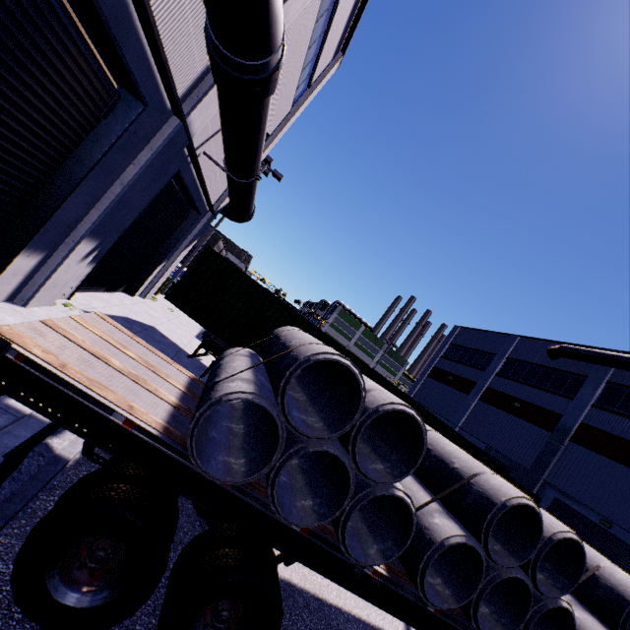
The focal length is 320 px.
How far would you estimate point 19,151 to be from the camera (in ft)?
14.5

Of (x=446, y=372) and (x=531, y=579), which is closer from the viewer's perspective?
(x=531, y=579)

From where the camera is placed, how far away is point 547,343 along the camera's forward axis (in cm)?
2611

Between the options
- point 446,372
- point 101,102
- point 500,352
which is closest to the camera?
point 101,102

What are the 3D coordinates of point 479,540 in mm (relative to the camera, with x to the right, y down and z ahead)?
(1881, 2577, 3594)

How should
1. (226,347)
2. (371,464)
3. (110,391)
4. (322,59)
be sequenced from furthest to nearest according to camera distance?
(322,59), (226,347), (371,464), (110,391)

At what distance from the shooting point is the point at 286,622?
4.09 meters

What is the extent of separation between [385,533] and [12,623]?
10.9 ft

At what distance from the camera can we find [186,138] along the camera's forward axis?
721 centimetres

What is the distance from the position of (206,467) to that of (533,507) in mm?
3703

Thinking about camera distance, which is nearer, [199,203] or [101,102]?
[101,102]

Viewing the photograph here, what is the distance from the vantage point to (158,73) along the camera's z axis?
5.28 m

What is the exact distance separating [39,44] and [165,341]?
8.13 meters

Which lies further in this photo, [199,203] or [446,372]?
[446,372]

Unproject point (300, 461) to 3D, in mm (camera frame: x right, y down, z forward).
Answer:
(-188, 1923, 4145)

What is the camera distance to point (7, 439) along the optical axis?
3.38 meters

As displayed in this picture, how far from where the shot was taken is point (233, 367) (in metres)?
3.71

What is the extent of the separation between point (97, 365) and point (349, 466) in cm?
269

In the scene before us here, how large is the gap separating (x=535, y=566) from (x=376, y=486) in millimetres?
2401

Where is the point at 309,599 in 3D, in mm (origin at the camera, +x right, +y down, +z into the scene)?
(-81, 4273, 4723)

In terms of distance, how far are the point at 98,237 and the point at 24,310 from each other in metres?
1.99

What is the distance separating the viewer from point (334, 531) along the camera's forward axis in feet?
11.3

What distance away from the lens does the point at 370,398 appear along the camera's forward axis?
11.0 ft
